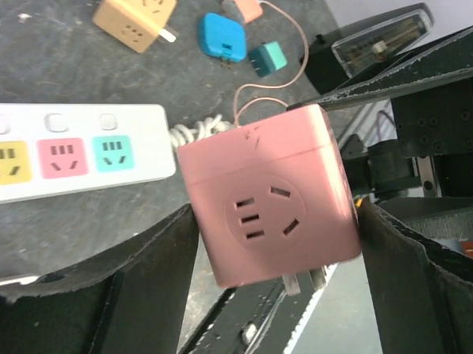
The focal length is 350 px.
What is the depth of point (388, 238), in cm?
10.7
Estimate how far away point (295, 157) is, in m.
0.124
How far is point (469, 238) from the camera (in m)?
0.154
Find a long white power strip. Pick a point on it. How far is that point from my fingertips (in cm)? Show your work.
Where the fingertips would meet: at (279, 207), depth ~ 14.9 cm
Long white power strip: at (26, 151), depth ~ 27.9 cm
Ahead = object depth - fingertip depth = 27.9 - 14.9 = 13.0 cm
Right of the fingertips ~ -20.8 cm
Down from the fingertips ~ -3.0 cm
Total distance = sqrt(ahead**2 + right**2 + down**2) = sqrt(13.0**2 + (-20.8)**2 + (-3.0)**2) = 24.7 cm
